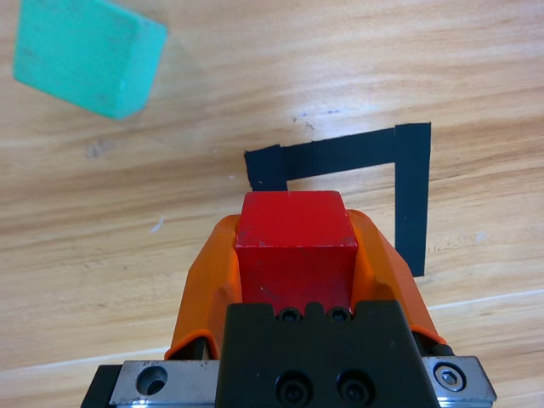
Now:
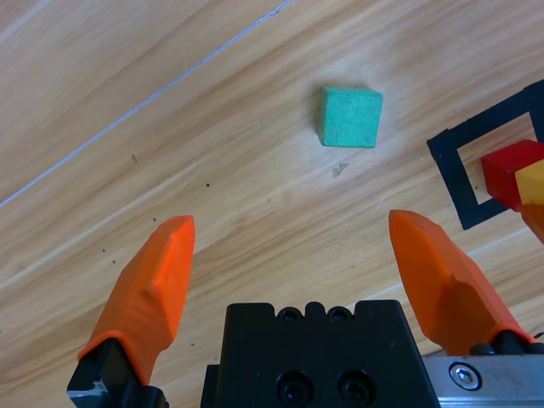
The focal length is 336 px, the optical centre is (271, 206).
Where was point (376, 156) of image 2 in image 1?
[161, 148]
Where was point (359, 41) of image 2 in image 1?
out of view
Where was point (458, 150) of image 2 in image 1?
[288, 183]
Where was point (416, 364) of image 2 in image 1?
on the gripper
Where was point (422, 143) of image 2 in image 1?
[237, 153]
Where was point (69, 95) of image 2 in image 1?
out of view
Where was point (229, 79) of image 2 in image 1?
out of view
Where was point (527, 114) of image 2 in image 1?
[391, 166]
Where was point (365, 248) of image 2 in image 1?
[124, 284]
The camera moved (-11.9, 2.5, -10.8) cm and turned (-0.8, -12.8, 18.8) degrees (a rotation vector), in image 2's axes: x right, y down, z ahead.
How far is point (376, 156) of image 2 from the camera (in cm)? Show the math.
In image 1: (161, 148)
Lens distortion: small
Corrected for the turn = (161, 148) rotated by (0.8, 12.8, -18.8) degrees = (226, 171)
Disparity in x = 226 - 376 = -150 px
Pixels from centre = 226 - 271 = -45 px
Depth = (focal length × move right - pixels from centre × move ahead) / disparity = (336 × (-11.9) - (-45) × (-10.8)) / (-150) = (-3998.4 - 486) / (-150) = -4484.4 / (-150) = 29.9 cm
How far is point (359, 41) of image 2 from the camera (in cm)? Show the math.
In image 1: out of view, so can't triangulate
Depth ≈ 26.0 cm
